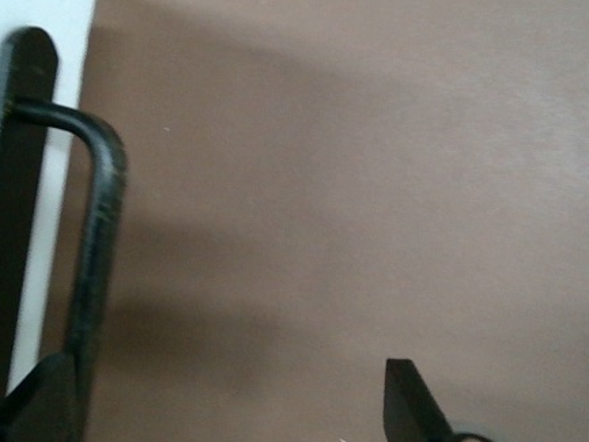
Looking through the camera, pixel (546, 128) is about 12 in away.
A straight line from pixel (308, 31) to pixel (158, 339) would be 8 in long.
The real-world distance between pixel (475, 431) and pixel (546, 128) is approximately 7 in.
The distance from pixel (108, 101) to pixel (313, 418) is 9 in.
